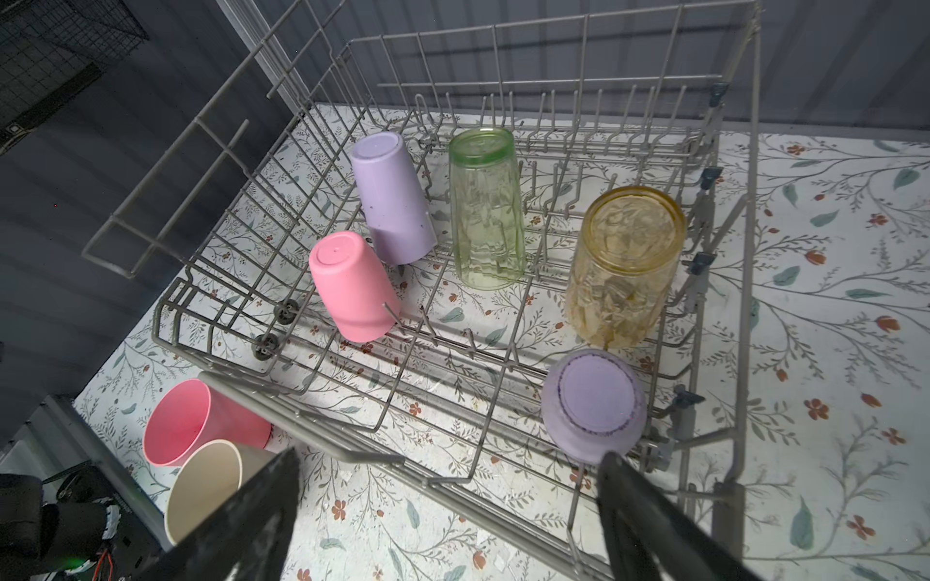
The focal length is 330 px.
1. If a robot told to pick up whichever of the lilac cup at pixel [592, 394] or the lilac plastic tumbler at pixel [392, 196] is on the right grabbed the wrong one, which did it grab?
the lilac plastic tumbler
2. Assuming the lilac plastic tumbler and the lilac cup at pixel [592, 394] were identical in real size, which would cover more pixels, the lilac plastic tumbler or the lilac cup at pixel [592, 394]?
the lilac cup
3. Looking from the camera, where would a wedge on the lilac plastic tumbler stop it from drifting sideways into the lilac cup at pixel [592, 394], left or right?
right
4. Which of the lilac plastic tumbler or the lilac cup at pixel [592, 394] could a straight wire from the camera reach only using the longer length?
the lilac plastic tumbler
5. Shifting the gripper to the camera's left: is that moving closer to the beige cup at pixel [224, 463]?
yes
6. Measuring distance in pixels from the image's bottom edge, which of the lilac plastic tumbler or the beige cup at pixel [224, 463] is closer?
the beige cup
